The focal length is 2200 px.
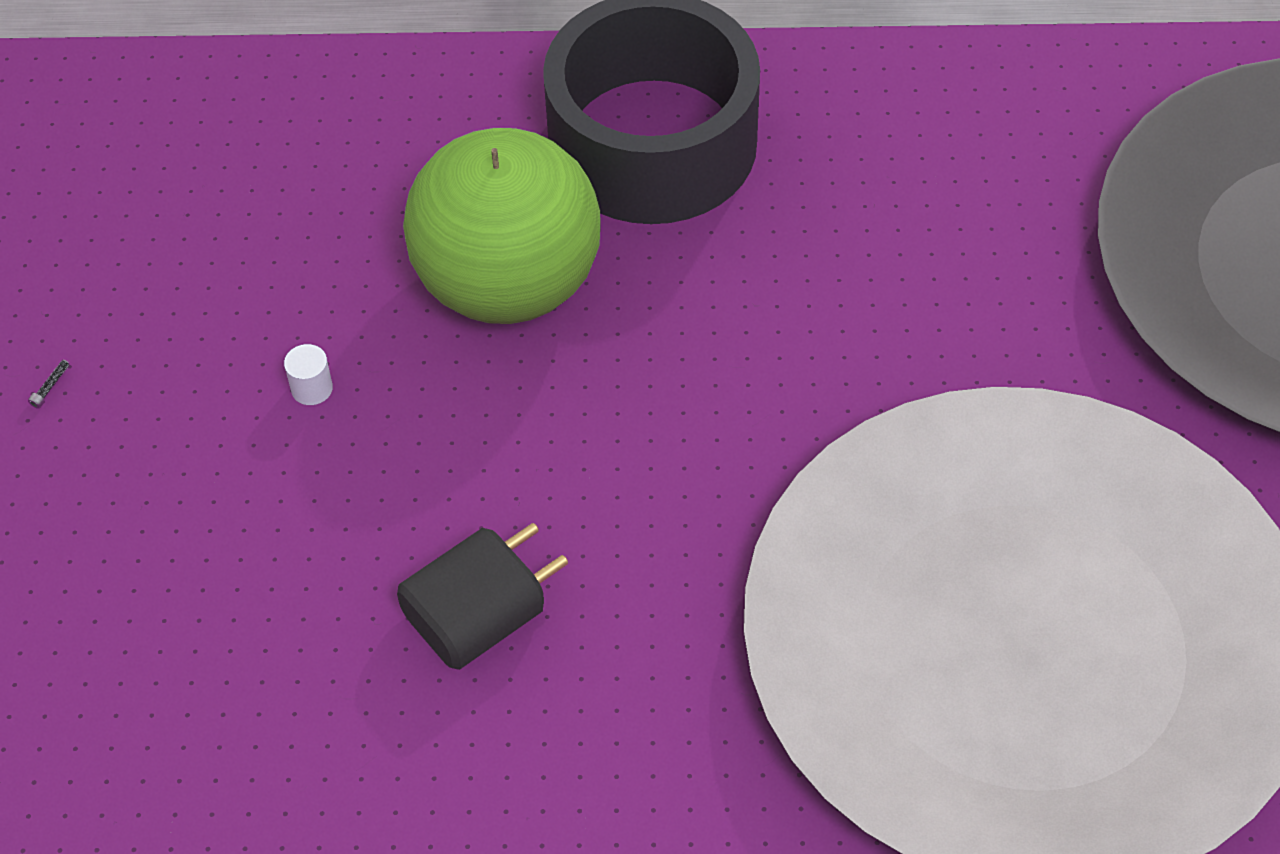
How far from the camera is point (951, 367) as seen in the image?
92.4cm

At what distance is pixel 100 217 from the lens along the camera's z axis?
3.203 ft

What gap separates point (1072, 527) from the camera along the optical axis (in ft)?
2.869

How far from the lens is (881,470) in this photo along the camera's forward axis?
2.883 ft

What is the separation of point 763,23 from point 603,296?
1280 mm

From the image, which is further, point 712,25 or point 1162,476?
point 712,25

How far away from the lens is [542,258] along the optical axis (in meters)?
0.888

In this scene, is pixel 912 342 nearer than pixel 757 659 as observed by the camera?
No

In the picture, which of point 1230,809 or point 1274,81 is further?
point 1274,81

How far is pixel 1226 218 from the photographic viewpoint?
96.1cm

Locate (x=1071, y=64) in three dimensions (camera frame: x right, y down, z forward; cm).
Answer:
(20.0, -16.8, 101.8)

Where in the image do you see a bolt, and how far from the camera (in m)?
(48, 385), 0.921 m

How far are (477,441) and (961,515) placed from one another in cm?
20.0

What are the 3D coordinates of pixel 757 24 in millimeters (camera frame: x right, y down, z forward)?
(116, -398, 2172)

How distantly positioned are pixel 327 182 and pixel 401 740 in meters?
0.280

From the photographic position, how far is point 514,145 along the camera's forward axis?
0.898m

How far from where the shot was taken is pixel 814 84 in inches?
39.91

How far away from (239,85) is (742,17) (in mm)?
1219
